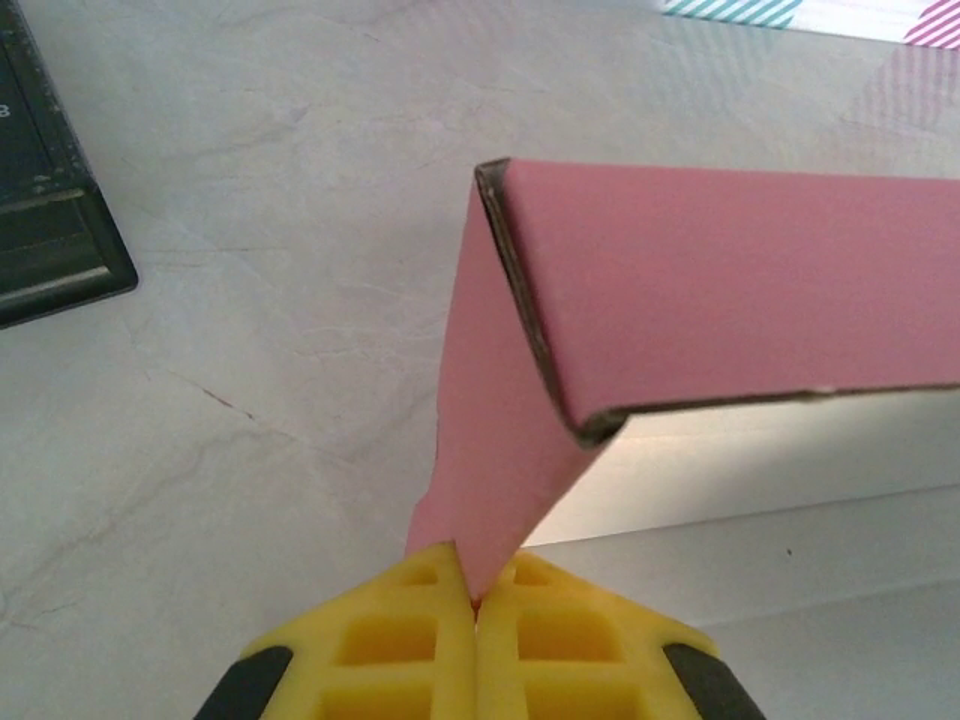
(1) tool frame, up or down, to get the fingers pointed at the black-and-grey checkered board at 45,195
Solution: Move up.
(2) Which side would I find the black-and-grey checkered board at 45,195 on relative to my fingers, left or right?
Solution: My answer: left.
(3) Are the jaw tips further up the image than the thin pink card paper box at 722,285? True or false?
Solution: False.
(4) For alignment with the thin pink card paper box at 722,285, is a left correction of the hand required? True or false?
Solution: false
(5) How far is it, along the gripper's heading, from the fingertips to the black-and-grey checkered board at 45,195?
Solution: The black-and-grey checkered board at 45,195: 8.3 centimetres.
